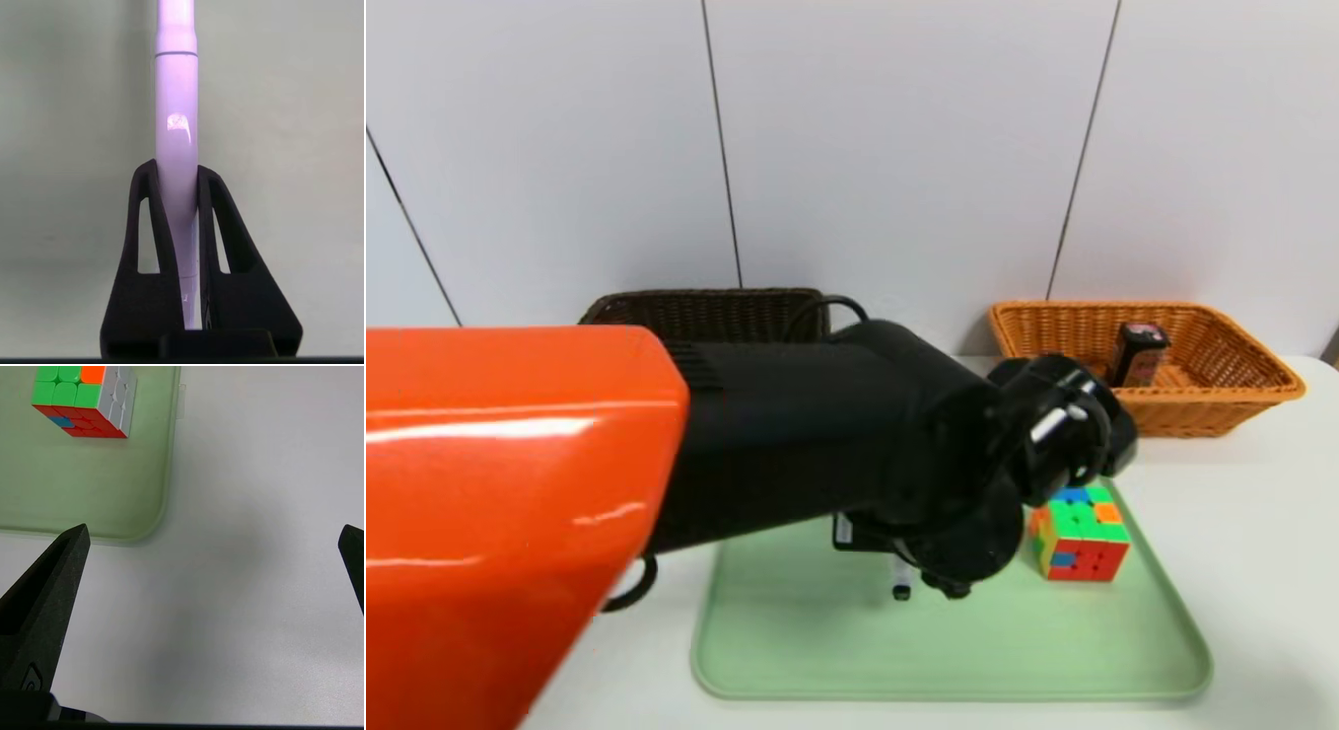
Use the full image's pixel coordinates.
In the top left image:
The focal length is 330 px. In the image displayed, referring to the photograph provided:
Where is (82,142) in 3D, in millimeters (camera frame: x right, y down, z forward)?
(-53, -21, 171)

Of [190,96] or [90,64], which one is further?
[90,64]

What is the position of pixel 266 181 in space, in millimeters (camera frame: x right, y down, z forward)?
(44, 0, 175)

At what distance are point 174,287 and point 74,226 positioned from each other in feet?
0.33

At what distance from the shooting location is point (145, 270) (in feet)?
0.57

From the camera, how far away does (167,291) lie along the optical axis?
0.09 metres

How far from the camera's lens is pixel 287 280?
177 mm

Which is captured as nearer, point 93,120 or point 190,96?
point 190,96

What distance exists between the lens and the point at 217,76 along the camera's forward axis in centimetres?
17.3

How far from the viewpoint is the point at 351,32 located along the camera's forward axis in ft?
0.58

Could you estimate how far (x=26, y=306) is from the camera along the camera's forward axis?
0.17 metres

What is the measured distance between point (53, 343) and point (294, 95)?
0.19m

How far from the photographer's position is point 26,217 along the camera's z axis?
0.17 metres

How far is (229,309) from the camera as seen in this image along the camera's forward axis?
8.4 cm

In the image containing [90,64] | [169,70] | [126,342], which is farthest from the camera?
[90,64]

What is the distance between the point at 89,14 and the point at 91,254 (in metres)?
0.13
